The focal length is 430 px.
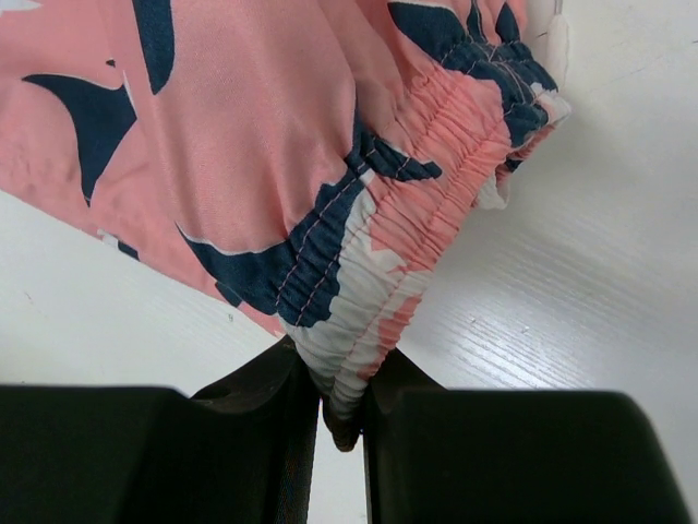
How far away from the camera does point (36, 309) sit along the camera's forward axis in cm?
27.4

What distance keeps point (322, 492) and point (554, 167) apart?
0.218 metres

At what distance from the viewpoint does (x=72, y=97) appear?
0.185 meters

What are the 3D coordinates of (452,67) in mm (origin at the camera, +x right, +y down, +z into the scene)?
(23, -47, 105)

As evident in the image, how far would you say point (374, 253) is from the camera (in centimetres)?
9.0

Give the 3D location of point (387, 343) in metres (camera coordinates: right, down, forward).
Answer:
(0.006, 0.018, 0.094)

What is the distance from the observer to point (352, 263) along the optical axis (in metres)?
0.090

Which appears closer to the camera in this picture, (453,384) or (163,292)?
(453,384)

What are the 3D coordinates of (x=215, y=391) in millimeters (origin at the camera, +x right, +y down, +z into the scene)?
(-26, 24, 77)

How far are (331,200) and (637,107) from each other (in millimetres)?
131

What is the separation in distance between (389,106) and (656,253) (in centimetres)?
13.2

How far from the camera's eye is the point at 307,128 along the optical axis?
90 millimetres

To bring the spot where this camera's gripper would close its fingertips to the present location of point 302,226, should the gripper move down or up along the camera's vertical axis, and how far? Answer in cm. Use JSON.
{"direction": "up", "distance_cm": 2.6}

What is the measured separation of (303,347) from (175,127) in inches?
2.25

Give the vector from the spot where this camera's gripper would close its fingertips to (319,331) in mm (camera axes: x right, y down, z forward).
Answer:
(-3, -4, -58)

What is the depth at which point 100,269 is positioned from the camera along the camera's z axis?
24.8 centimetres

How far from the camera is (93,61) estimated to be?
7.19 inches

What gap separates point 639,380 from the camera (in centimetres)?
18.2

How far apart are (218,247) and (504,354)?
148 mm

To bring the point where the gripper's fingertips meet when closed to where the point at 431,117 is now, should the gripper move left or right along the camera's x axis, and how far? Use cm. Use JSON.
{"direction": "right", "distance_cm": 2.3}

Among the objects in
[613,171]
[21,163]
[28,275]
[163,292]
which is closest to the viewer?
[613,171]

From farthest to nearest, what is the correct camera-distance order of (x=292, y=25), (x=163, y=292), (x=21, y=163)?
(x=163, y=292), (x=21, y=163), (x=292, y=25)

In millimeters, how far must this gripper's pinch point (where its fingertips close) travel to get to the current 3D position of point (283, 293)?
58

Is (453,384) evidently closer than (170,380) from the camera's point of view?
Yes

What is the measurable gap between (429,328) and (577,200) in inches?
3.32

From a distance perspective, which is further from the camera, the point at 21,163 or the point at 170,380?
the point at 170,380

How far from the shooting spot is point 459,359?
0.665 feet
